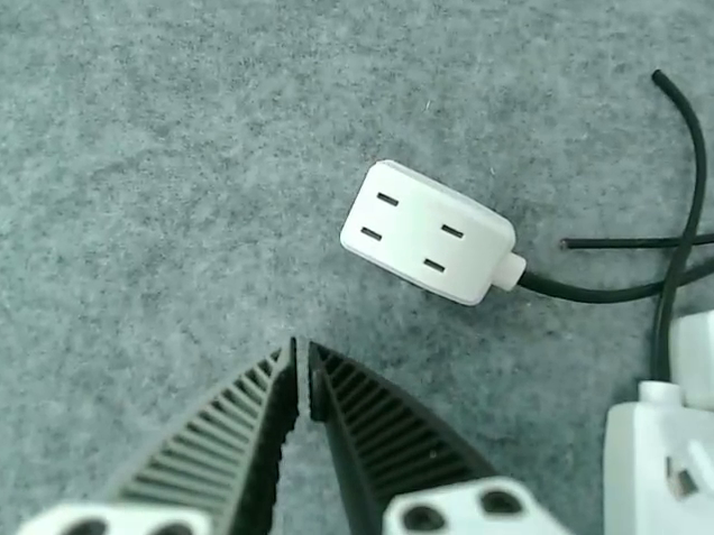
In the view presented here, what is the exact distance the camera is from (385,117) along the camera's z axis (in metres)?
0.20

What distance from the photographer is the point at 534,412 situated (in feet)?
0.53

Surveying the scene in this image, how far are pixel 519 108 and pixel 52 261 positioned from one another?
0.588ft

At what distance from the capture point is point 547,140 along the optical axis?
19.5 centimetres

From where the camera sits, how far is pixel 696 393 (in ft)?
0.49

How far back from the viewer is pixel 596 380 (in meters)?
0.17

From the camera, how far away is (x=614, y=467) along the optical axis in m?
0.15

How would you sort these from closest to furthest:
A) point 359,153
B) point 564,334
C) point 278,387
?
point 278,387, point 564,334, point 359,153

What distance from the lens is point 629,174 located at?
0.19 m

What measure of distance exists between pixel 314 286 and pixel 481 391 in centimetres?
6.4

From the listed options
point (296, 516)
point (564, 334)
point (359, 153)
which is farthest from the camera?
point (359, 153)

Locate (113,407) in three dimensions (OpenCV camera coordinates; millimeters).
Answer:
(-75, 43, 158)

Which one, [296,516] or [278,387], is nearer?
[278,387]

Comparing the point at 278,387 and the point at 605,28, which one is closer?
the point at 278,387

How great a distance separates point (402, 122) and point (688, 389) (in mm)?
131

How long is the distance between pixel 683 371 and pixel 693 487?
0.04m

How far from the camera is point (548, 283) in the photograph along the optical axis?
168 millimetres

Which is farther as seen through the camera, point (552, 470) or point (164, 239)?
point (164, 239)

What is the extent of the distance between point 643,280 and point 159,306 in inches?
6.50

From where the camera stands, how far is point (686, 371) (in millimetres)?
155

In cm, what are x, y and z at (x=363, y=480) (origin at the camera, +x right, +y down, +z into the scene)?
(0.1, 3.2, 7.7)

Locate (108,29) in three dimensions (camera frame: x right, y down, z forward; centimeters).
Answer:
(-10.1, -9.7, 20.6)

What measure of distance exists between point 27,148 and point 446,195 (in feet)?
0.50
